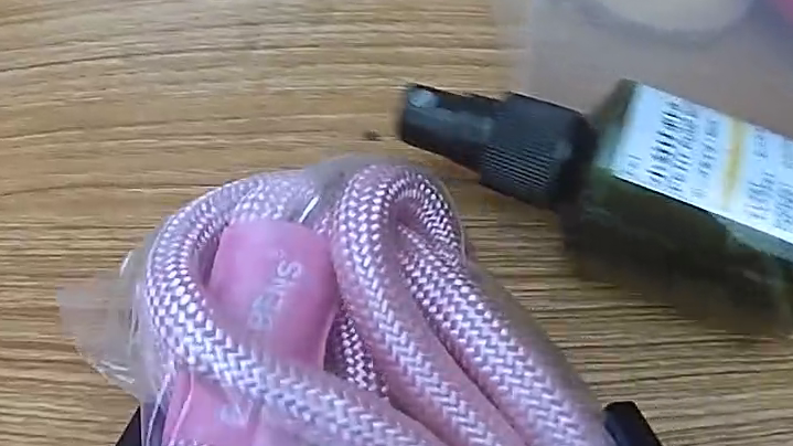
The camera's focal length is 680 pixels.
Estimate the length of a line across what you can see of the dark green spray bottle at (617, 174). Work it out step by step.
Actual size: about 3.7 cm
Edge pixels: (583, 267), (649, 88)
Size in the image = sqrt((649 - 583)^2 + (267 - 88)^2) = 191 px
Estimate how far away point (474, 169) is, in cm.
13.7
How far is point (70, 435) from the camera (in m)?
0.12
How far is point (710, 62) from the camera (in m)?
0.14
